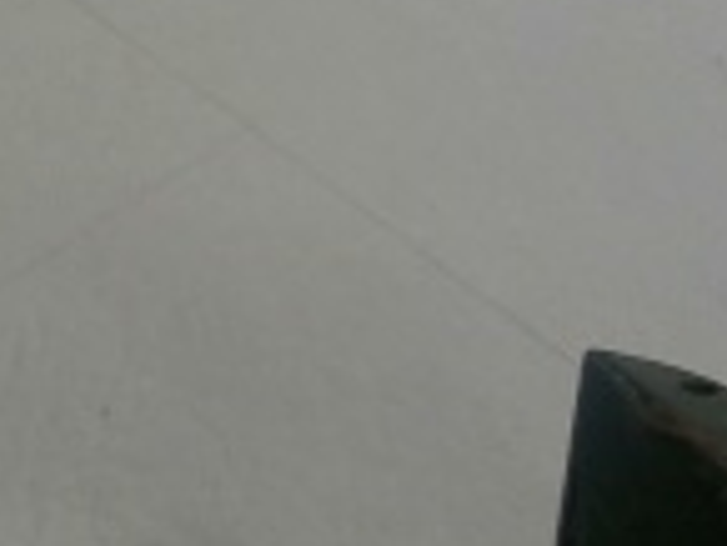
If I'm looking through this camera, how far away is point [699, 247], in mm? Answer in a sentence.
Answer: Point [699, 247] sits 194 mm from the camera.
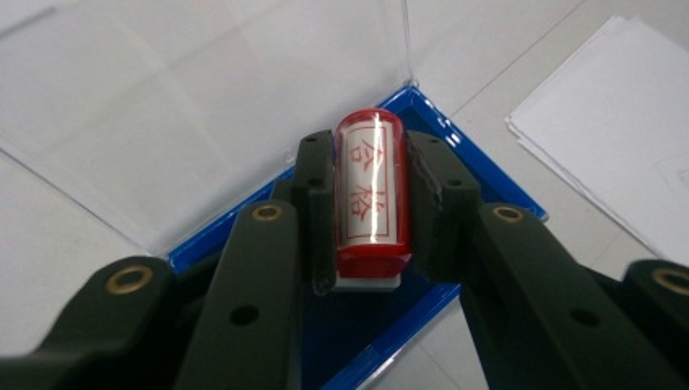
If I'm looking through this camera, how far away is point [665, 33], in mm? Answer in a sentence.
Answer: Point [665, 33] sits 196 mm from the camera.
